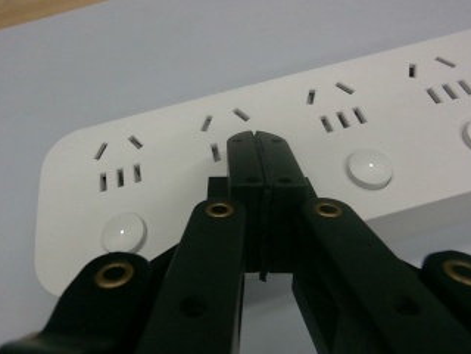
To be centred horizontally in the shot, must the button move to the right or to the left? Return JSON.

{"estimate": "left"}

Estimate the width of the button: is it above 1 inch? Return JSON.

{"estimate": false}

